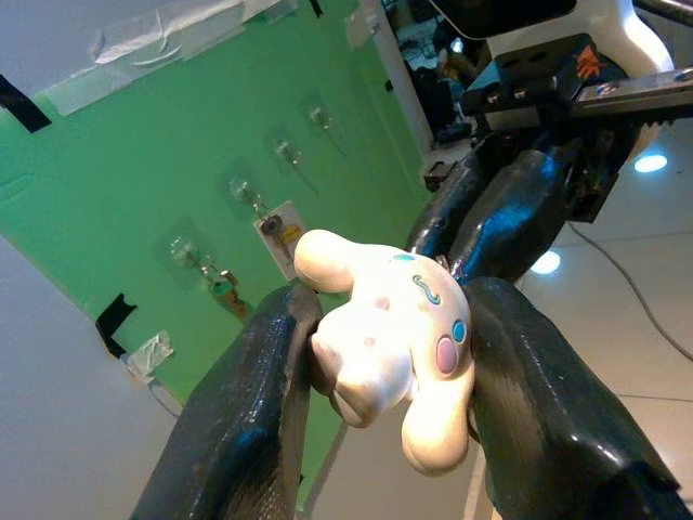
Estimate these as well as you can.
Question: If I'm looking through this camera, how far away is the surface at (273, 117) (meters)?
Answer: That's 0.559 meters.

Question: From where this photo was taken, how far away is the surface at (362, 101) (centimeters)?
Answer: Depth: 75.5 centimeters.

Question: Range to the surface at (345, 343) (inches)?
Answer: 3.3 inches or so.

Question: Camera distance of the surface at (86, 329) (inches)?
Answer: Estimated at 14.1 inches.

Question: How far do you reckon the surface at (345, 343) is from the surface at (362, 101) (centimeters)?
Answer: Somewhere around 73.0 centimeters.

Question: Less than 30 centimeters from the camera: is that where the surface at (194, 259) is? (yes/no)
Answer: no

